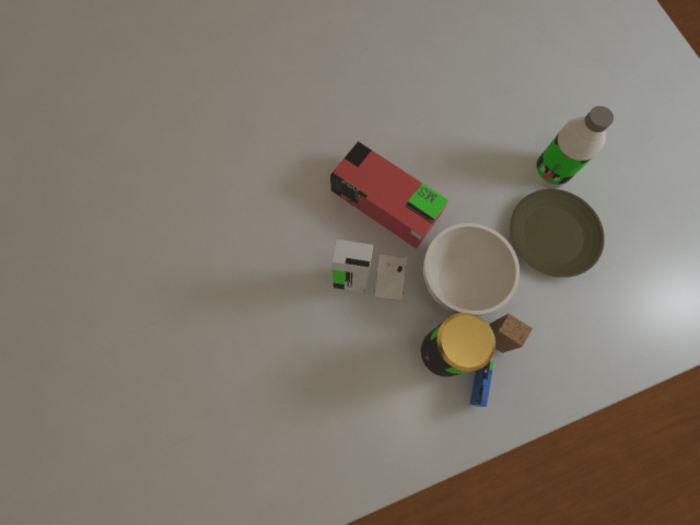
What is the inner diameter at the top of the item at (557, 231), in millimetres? 130mm.
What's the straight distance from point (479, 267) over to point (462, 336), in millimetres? 175mm.
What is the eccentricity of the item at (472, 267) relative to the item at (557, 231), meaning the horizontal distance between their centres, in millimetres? 159mm.
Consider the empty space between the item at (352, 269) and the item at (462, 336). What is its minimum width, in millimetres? 104mm.
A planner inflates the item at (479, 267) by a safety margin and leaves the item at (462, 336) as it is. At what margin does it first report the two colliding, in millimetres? 11mm.
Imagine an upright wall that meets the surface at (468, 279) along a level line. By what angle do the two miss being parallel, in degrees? 90°.
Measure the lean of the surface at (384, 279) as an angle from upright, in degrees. 90°.
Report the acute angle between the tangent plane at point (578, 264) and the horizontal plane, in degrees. 27°.
